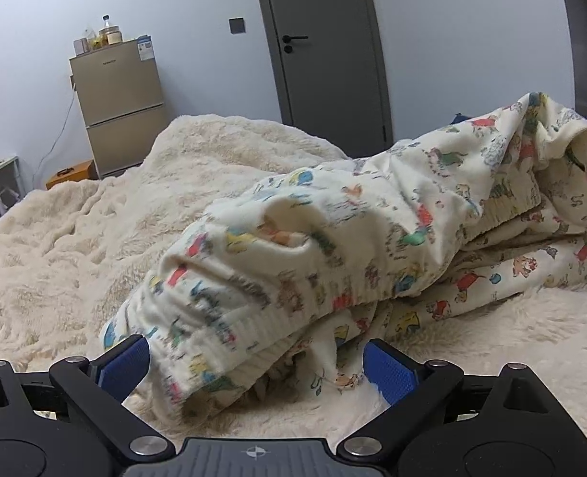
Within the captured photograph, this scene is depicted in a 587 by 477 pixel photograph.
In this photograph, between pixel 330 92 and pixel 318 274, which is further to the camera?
pixel 330 92

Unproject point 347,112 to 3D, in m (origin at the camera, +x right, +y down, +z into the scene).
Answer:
(0.326, -0.738, 2.006)

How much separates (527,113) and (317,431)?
22.2 centimetres

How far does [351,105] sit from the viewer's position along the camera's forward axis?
1.992 metres

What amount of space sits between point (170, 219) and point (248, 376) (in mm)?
359

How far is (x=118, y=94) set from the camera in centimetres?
129.7

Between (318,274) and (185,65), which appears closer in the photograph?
(318,274)

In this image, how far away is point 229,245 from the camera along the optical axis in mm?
138

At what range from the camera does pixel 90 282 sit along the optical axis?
49.5cm

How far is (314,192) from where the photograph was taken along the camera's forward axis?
0.148 metres

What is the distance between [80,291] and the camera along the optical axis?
0.472 metres

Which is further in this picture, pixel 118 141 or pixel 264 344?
pixel 118 141

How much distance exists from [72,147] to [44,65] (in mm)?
487

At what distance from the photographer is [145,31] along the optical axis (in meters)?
1.483

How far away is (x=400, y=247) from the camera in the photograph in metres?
0.157

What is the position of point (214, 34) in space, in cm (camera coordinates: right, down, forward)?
(-38.5, -106.5, 161.7)

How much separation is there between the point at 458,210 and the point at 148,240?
1.230 ft
